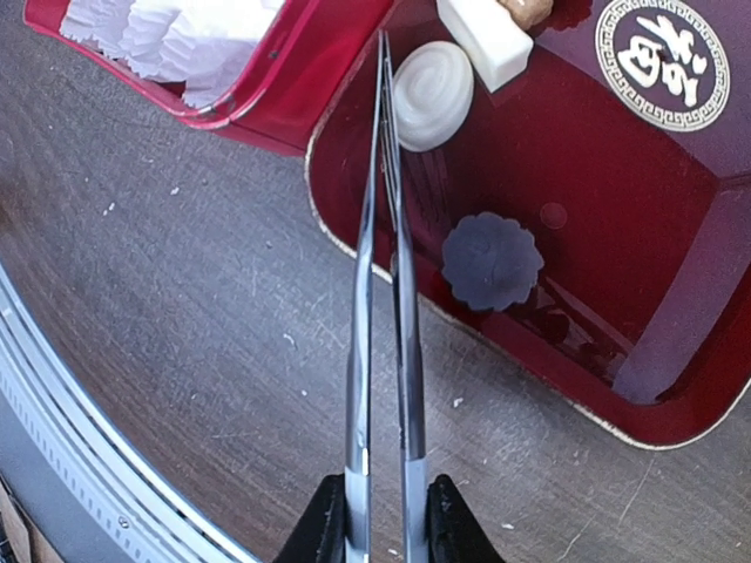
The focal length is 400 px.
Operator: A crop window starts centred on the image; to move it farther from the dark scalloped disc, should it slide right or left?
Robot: left
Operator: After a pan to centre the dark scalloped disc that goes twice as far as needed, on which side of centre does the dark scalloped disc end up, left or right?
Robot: left
